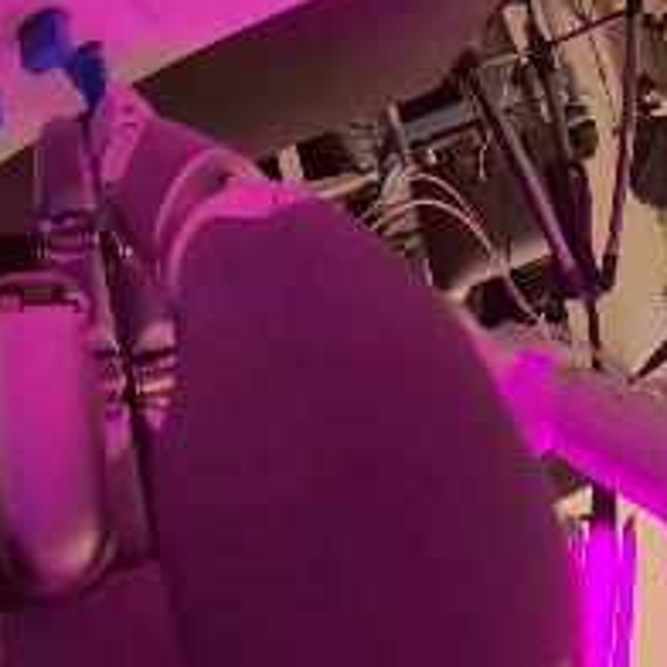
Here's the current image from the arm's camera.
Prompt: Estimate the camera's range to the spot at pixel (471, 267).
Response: approximately 1.54 m

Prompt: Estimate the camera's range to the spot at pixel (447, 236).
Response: approximately 1.54 m

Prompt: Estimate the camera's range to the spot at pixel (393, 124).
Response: approximately 1.34 m

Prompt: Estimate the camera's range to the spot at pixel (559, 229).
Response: approximately 0.70 m

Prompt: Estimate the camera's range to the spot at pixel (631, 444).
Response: approximately 0.43 m

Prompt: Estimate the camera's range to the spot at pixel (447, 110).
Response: approximately 1.36 m

